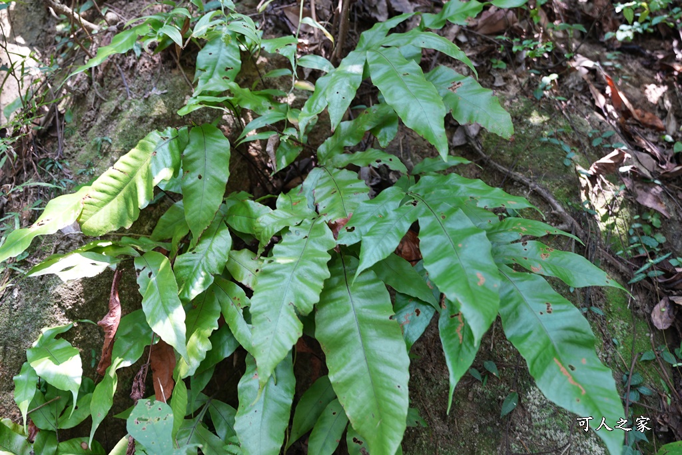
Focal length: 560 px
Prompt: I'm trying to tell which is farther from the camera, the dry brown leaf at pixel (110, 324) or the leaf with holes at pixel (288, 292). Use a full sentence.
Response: In terms of distance to the camera, between the dry brown leaf at pixel (110, 324) and the leaf with holes at pixel (288, 292) the larger belongs to the dry brown leaf.

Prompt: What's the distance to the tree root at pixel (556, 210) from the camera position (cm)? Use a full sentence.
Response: In camera coordinates, the tree root at pixel (556, 210) has a depth of 101.3 cm.

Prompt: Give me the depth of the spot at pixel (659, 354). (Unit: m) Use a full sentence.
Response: The depth of the spot at pixel (659, 354) is 0.903 m.

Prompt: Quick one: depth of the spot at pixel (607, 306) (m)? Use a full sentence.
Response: From the viewpoint of this photo, the spot at pixel (607, 306) is 0.933 m away.

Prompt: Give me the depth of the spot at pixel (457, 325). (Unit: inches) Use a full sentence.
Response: The distance from the camera to the spot at pixel (457, 325) is 25.7 in.

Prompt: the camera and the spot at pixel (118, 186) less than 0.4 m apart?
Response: no

